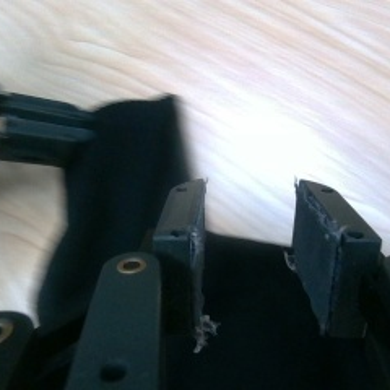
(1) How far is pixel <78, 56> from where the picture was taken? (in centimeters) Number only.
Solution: 24.2
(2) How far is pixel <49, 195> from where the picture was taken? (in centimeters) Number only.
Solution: 20.2
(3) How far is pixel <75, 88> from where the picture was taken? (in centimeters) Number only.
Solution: 23.1
